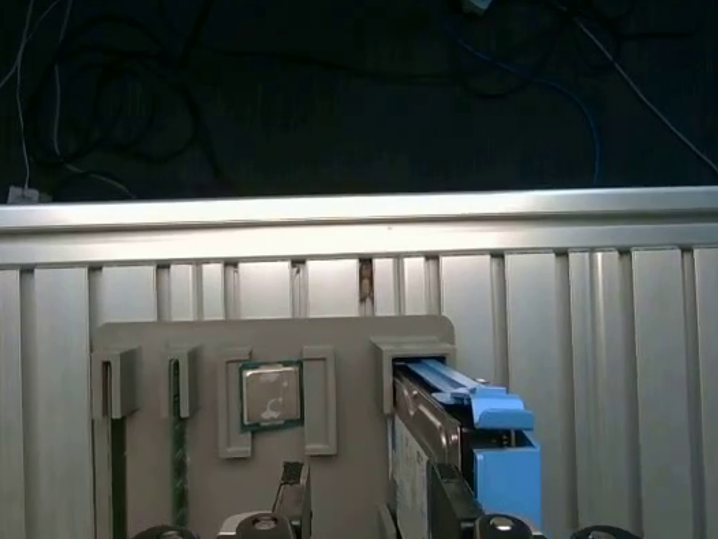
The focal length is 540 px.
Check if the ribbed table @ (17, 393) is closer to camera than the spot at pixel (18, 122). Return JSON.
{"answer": true}

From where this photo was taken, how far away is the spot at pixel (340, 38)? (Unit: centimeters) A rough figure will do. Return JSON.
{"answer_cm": 118}

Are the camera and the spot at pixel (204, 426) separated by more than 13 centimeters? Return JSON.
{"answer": true}

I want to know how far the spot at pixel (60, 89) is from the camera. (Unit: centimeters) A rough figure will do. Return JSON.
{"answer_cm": 115}

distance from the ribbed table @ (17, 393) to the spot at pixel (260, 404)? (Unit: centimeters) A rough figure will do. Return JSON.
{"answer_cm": 14}

